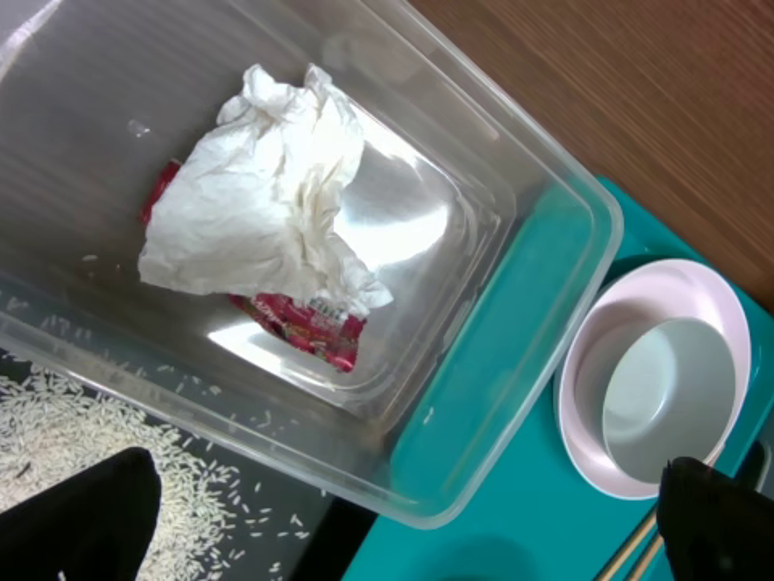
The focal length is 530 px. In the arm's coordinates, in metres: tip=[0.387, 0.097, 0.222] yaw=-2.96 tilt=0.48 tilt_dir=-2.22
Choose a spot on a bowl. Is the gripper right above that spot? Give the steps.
Bowl: at (673, 380)
Spot straight below the gripper: (278, 307)
Gap right in the picture ~ 0.304 m
Gap up in the picture ~ -0.076 m
Picture right, in the arm's axes = (cos(yaw), sin(yaw)) = (cos(-2.96), sin(-2.96)) = (-0.984, -0.181)
Picture up, in the arm's axes = (-sin(yaw), cos(yaw)) = (0.181, -0.984)
Move = gap right * picture right + gap up * picture up = 0.304 * (-0.984, -0.181) + (-0.076) * (0.181, -0.984) = (-0.313, 0.020) m
Goal = tip + move = (0.387, 0.097) + (-0.313, 0.020) = (0.074, 0.117) m
Distance to move = sqrt((-0.313)**2 + 0.020**2) = 0.314 m
Lined up (within 0.02 m)? 0.314 >= 0.02, so no
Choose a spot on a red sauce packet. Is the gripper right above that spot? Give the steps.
Red sauce packet: at (318, 330)
Spot straight below the gripper: (278, 307)
Gap right in the picture ~ 0.021 m
Gap up in the picture ~ -0.013 m
Picture right, in the arm's axes = (cos(yaw), sin(yaw)) = (cos(-2.96), sin(-2.96)) = (-0.984, -0.181)
Picture up, in the arm's axes = (-sin(yaw), cos(yaw)) = (0.181, -0.984)
Move = gap right * picture right + gap up * picture up = 0.021 * (-0.984, -0.181) + (-0.013) * (0.181, -0.984) = (-0.023, 0.009) m
Goal = tip + move = (0.387, 0.097) + (-0.023, 0.009) = (0.364, 0.106) m
Distance to move = sqrt((-0.023)**2 + 0.009**2) = 0.025 m
Lined up (within 0.02 m)? 0.025 >= 0.02, so no
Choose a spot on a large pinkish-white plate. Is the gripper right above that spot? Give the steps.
Large pinkish-white plate: at (673, 289)
Spot straight below the gripper: (278, 307)
Gap right in the picture ~ 0.295 m
Gap up in the picture ~ -0.004 m
Picture right, in the arm's axes = (cos(yaw), sin(yaw)) = (cos(-2.96), sin(-2.96)) = (-0.984, -0.181)
Picture up, in the arm's axes = (-sin(yaw), cos(yaw)) = (0.181, -0.984)
Move = gap right * picture right + gap up * picture up = 0.295 * (-0.984, -0.181) + (-0.004) * (0.181, -0.984) = (-0.291, -0.049) m
Goal = tip + move = (0.387, 0.097) + (-0.291, -0.049) = (0.096, 0.048) m
Distance to move = sqrt((-0.291)**2 + (-0.049)**2) = 0.295 m
Lined up (within 0.02 m)? 0.295 >= 0.02, so no
